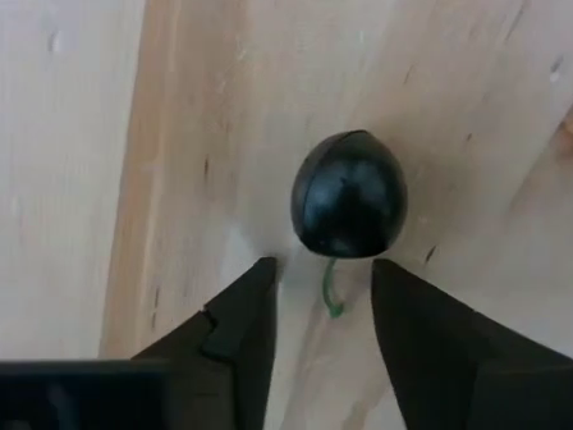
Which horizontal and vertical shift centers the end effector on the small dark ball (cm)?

0.3 cm to the right and 2.5 cm up should do it.

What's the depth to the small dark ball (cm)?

Roughly 8.6 cm from the viewpoint.

